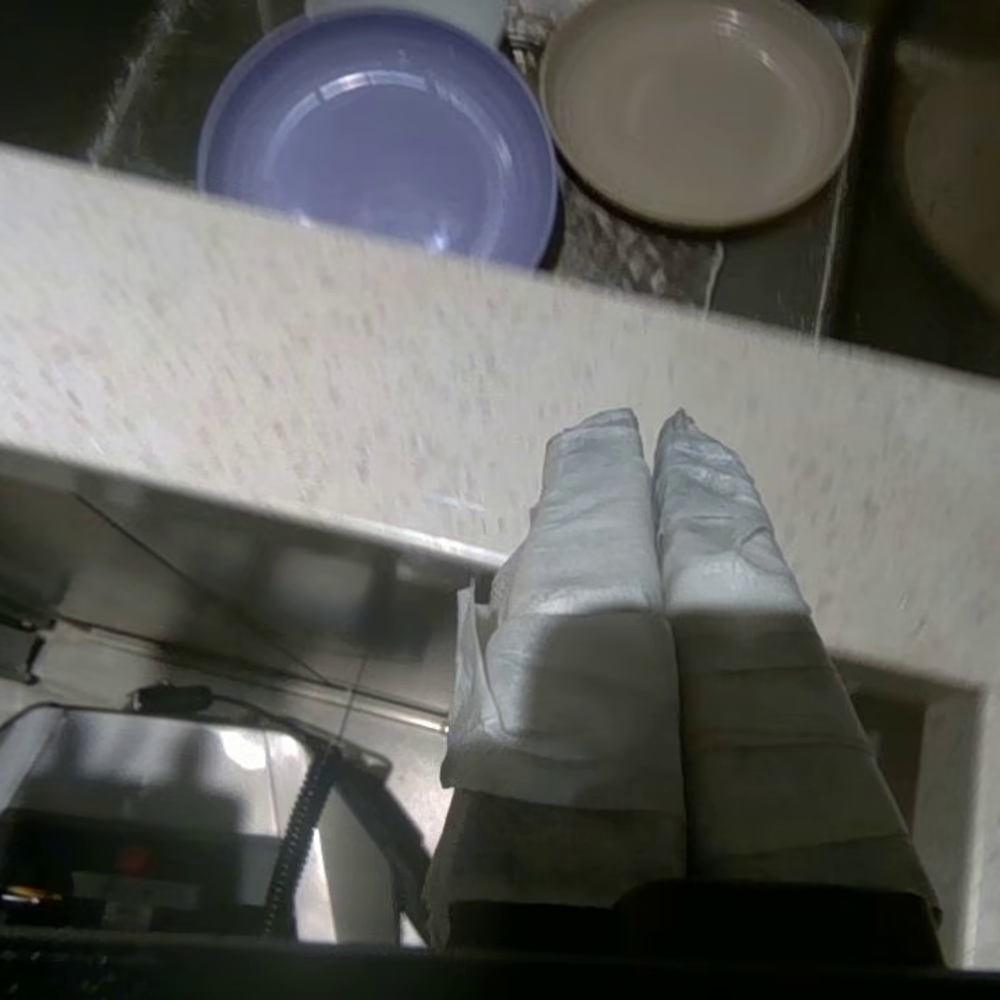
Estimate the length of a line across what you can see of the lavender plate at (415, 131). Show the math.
True size ≈ 18.6 cm
Edge pixels: (220, 88), (555, 162)
Size in the image = √((555 - 220)² + (162 - 88)²) = 343 px
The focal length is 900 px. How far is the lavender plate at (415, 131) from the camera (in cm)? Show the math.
Depth = focal length × true size / size in the image = 900 × 18.6 / 343 = 48.8 cm
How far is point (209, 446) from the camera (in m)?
0.268
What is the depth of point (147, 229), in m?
0.290
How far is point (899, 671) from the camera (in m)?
0.258
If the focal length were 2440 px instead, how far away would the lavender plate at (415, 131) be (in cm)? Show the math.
Depth = focal length × true size / size in the image = 2440 × 18.6 / 343 = 132.3 cm
